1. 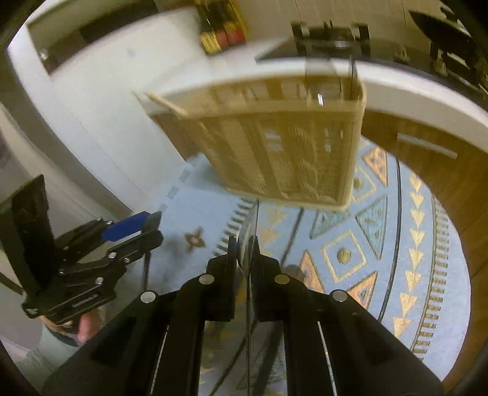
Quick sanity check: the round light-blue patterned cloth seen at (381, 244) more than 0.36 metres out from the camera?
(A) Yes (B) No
B
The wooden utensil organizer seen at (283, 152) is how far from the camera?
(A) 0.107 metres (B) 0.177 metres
B
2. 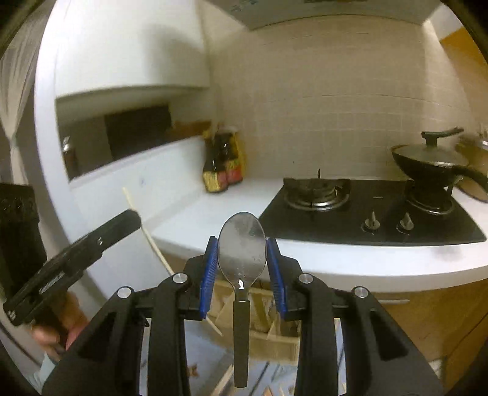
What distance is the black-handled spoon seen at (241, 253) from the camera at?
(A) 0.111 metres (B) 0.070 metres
A
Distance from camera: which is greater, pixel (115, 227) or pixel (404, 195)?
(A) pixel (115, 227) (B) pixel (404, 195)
B
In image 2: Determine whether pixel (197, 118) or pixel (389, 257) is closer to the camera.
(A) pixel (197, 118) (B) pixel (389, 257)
B
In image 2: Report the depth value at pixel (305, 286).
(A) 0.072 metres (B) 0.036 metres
A
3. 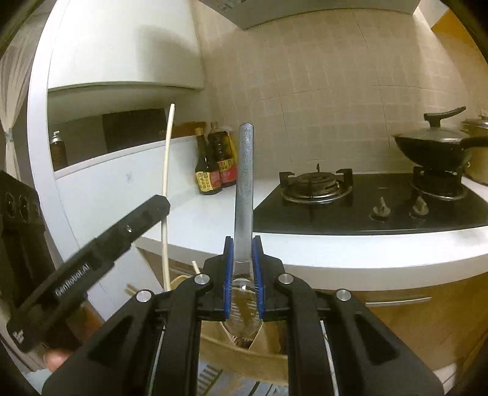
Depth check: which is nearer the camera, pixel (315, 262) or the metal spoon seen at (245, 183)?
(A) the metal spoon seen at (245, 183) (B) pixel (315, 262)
A
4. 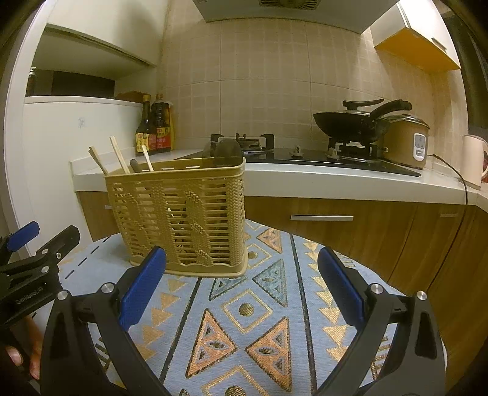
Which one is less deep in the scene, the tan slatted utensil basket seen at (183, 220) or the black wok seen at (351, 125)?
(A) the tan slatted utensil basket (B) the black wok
A
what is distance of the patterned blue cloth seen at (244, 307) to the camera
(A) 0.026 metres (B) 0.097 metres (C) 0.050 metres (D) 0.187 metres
D
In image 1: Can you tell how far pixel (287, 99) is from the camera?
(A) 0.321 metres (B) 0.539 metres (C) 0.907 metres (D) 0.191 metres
D
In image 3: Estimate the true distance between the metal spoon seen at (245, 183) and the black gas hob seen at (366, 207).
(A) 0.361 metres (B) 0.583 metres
A
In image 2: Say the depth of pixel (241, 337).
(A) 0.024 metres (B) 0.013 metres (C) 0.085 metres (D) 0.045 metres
C
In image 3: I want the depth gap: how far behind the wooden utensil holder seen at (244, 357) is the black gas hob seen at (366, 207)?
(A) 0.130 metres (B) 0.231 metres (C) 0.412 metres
B
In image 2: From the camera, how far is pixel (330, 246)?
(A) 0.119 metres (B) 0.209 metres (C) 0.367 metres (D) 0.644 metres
C
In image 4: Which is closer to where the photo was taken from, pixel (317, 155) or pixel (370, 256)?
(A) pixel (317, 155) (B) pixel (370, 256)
B
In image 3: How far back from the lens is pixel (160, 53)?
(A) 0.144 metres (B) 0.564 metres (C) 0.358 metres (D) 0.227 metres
B
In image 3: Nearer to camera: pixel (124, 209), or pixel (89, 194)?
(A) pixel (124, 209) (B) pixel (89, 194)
B
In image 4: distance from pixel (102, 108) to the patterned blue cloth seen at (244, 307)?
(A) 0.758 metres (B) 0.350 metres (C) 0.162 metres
A
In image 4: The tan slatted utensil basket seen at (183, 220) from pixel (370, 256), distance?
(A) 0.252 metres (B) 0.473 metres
B
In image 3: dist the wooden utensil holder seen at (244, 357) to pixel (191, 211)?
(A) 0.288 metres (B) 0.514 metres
B
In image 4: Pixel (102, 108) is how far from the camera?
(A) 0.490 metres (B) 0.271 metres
A
